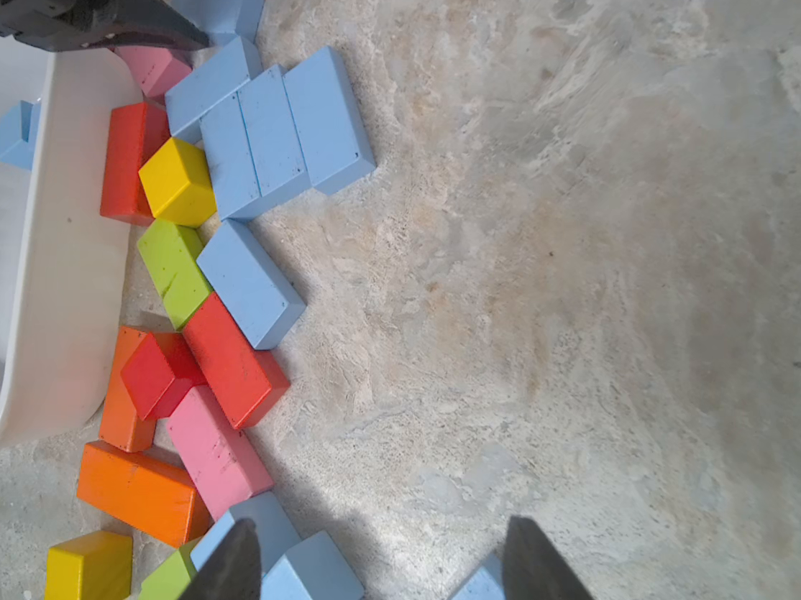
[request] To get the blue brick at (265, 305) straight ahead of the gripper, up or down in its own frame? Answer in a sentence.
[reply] For pointing at the blue brick at (265, 305), the required vertical shift in gripper coordinates is down.
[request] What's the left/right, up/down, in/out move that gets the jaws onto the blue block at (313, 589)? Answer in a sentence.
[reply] The hand-frame displacement from the fingertips to the blue block at (313, 589) is 2.8 centimeters left, 10.6 centimeters down and 5.6 centimeters forward.
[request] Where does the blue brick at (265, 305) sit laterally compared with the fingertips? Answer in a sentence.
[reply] The lateral offset of the blue brick at (265, 305) from the gripper fingertips is 5.8 centimeters left.
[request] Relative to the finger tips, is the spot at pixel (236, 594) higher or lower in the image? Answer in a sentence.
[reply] In the image, the spot at pixel (236, 594) appears lower than the finger tips.
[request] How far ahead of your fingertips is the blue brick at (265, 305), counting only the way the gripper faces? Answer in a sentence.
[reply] Moving straight along its axis, the tool tip reaches the level of the blue brick at (265, 305) after 13.9 centimeters.
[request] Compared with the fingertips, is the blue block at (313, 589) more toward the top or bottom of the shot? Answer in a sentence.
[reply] The blue block at (313, 589) is nearer the bottom of the shot than the fingertips.
